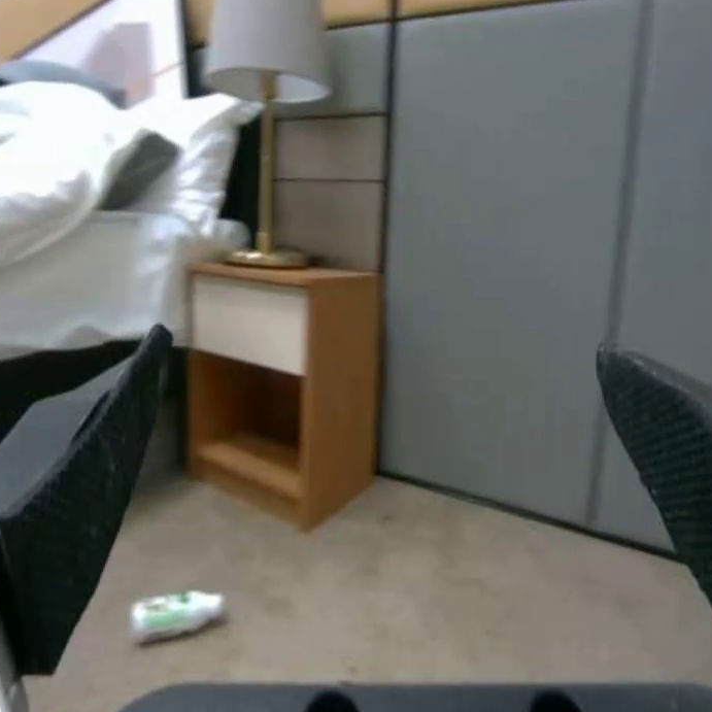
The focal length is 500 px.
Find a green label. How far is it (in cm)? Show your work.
Location: (176, 614)
Endpoints: (142, 614), (186, 608)
Apparent span = √((186 − 142)² + (614 − 608)²) = 44 px
Actual span ≈ 6.5 cm
Depth = focal length × actual span ÷ apparent span = 500 × 6.5 ÷ 44 = 73.9 cm
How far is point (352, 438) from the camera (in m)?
1.242
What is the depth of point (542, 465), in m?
1.187
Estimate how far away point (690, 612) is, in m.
0.922
